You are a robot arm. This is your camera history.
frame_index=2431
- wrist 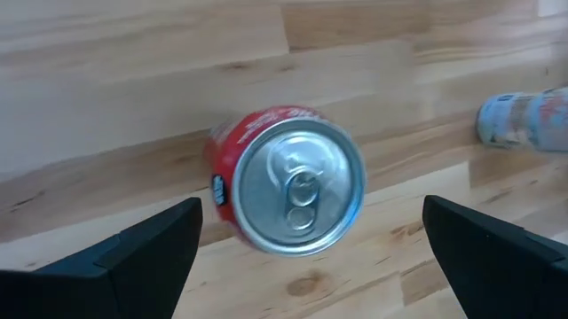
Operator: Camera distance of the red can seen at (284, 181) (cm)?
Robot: 11.0
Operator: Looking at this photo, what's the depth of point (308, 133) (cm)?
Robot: 11.1
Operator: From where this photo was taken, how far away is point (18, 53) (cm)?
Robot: 17.6
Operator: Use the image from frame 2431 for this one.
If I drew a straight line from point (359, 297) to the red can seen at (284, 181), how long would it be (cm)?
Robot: 22.3
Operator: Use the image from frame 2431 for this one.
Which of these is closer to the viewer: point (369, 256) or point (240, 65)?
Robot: point (240, 65)
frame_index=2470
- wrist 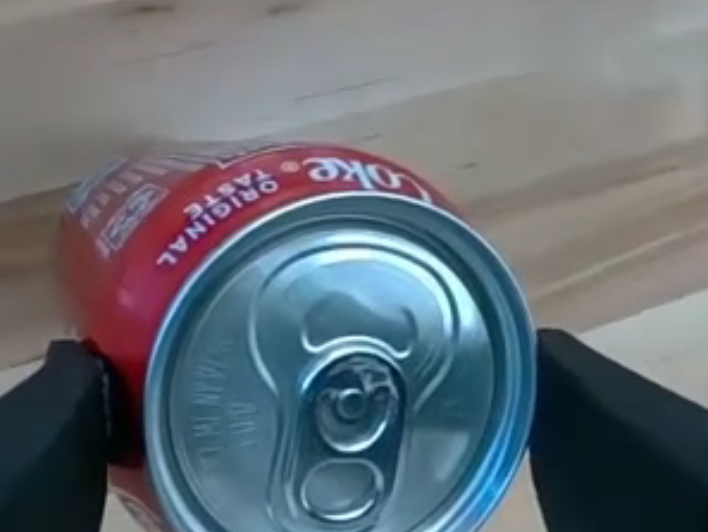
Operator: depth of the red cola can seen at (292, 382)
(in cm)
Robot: 9.9
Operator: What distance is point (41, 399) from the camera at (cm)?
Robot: 8.2
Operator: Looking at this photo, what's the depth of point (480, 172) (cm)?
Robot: 24.8
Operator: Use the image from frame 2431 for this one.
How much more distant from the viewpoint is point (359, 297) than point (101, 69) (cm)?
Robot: 8.9
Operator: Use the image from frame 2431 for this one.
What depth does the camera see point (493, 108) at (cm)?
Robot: 28.3
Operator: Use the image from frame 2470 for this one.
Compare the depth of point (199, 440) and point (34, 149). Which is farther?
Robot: point (34, 149)
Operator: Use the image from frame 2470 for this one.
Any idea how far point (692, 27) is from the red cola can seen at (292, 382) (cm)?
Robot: 22.8
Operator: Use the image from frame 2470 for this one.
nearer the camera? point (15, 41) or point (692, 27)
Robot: point (15, 41)
